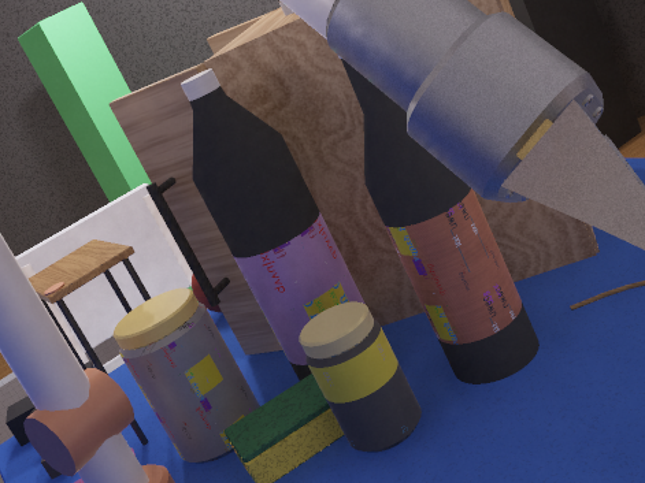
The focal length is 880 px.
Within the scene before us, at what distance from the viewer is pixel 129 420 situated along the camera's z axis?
73.3cm

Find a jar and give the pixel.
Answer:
[360, 376]

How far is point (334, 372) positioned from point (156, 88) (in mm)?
345

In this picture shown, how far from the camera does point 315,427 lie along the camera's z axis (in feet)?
2.399

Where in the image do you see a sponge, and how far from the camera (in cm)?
[284, 433], 72.2 cm

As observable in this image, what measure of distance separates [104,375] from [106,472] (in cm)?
7.7

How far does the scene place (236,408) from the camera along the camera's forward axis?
0.797 meters

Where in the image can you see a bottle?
(266, 215)

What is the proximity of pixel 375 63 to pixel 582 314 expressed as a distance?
0.470 meters

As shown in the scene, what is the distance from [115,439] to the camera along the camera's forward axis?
2.370 feet

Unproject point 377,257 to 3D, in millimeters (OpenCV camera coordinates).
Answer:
(54, 16, 867)

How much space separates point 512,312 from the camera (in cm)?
70.6

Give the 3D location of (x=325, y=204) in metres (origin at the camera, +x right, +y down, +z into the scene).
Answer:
(0.003, -0.036, 0.853)

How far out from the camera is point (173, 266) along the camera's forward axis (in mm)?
2543

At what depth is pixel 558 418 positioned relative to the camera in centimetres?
63.7

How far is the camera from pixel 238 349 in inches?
39.65

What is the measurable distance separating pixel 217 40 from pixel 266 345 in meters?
0.417
